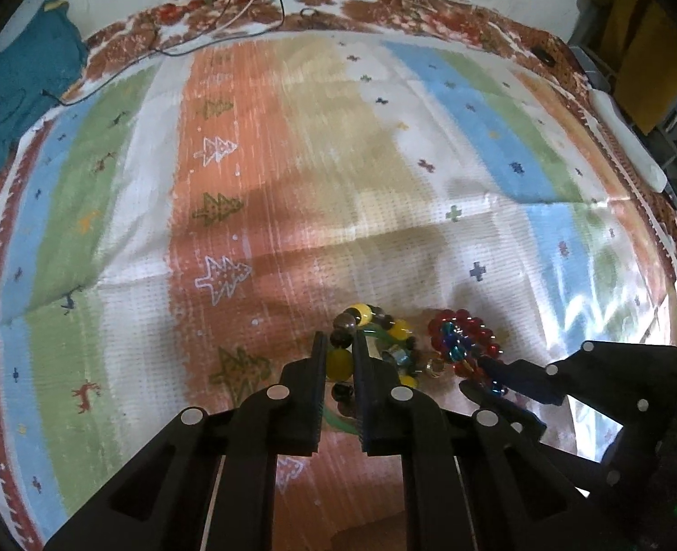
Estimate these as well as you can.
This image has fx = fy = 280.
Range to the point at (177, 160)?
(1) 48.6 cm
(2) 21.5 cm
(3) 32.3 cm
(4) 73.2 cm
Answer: (2)
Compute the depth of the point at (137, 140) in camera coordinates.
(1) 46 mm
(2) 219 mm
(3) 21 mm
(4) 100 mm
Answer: (2)
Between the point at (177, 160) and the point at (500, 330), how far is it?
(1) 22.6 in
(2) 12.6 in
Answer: (2)
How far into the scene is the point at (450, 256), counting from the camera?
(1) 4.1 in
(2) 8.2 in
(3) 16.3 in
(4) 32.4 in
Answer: (2)
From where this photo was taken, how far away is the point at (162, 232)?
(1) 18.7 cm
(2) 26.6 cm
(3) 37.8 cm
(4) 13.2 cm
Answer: (1)
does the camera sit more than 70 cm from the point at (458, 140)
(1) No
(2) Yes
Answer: (1)
